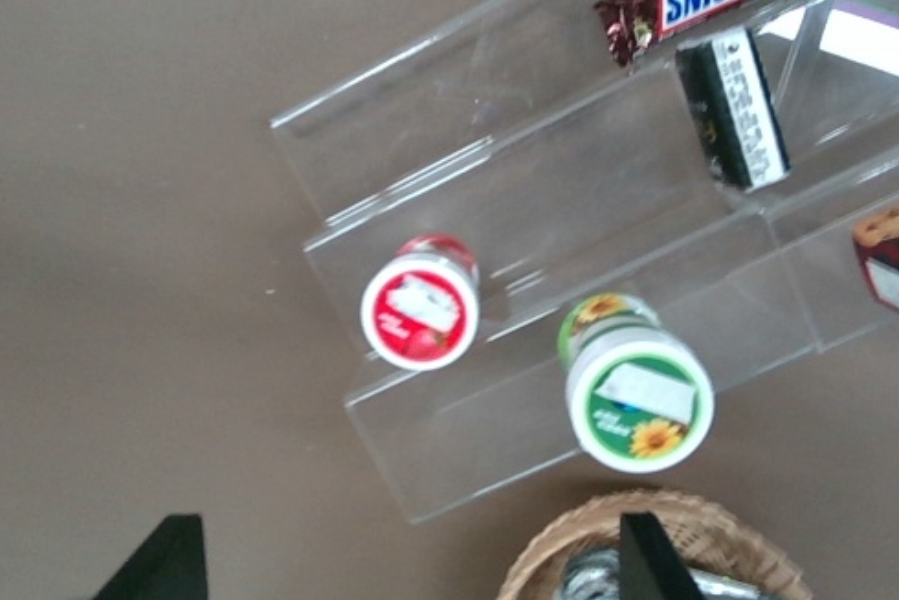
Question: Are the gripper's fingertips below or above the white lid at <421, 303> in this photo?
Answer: Below.

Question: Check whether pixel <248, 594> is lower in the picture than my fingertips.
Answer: Yes.

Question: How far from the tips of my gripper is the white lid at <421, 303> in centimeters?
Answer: 17.9 cm.

